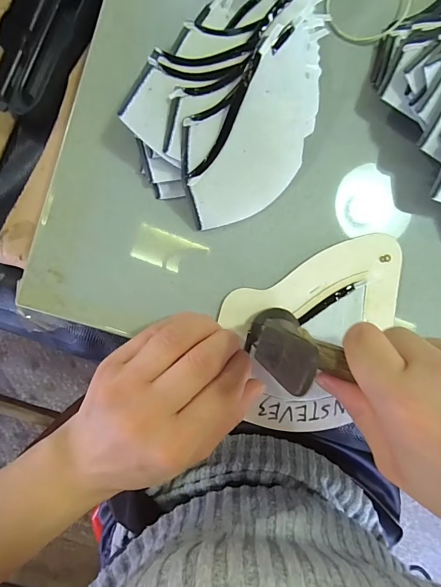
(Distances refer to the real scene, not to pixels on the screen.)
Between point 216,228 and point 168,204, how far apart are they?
0.112ft

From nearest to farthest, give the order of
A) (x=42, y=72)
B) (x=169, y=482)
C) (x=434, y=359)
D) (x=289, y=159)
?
(x=434, y=359) → (x=289, y=159) → (x=42, y=72) → (x=169, y=482)

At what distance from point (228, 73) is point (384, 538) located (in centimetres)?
43.1

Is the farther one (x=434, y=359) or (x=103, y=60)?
(x=103, y=60)

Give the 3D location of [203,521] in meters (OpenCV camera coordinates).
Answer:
(-0.013, 0.173, 0.254)

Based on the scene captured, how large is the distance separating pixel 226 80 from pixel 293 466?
0.323 meters

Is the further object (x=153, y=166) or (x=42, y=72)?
(x=42, y=72)

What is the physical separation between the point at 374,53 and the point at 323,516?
0.331 m

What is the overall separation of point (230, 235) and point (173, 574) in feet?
0.607

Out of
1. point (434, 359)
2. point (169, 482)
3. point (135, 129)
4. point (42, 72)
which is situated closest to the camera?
point (434, 359)

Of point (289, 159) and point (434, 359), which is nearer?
point (434, 359)

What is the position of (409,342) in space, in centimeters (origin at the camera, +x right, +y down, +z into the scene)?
(9.2, 2.4, 16.5)

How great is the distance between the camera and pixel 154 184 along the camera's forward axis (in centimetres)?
21.0

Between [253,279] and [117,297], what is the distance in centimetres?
8.8

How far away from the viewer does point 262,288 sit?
0.218 m

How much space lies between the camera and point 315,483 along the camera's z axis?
12.65 inches

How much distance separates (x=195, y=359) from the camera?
0.556 ft

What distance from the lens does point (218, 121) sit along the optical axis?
0.613ft

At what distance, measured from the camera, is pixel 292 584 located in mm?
160

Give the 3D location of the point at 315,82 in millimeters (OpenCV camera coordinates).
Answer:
(59, -130, 207)

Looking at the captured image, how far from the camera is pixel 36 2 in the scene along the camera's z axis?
232mm

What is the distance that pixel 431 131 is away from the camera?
0.197 metres

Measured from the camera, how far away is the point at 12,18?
0.227 metres
